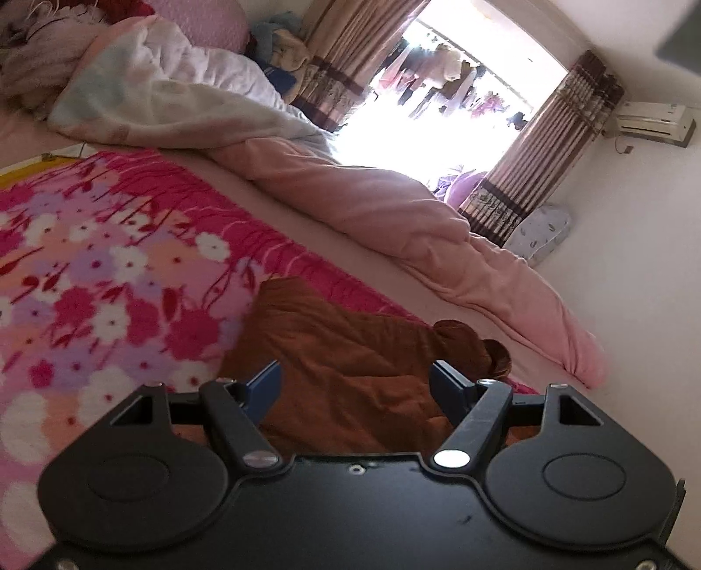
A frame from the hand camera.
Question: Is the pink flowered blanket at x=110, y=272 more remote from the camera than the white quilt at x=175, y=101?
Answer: nope

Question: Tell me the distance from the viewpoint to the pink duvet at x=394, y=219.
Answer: 71.1 cm

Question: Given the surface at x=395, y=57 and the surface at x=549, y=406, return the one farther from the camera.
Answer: the surface at x=395, y=57

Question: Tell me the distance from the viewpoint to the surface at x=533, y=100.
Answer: 226.8 cm

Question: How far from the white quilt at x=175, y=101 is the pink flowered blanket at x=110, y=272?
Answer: 45.1 cm

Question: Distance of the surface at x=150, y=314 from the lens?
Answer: 25.1 cm

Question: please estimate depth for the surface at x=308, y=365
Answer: 26.4 cm

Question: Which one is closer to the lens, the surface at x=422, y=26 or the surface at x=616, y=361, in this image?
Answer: the surface at x=616, y=361

